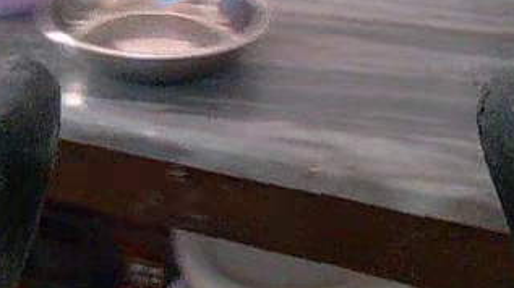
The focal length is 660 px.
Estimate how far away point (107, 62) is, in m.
0.345
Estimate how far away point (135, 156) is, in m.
0.322
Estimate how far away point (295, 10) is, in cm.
44.3
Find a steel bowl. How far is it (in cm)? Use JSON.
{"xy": [156, 15], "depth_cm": 41.7}
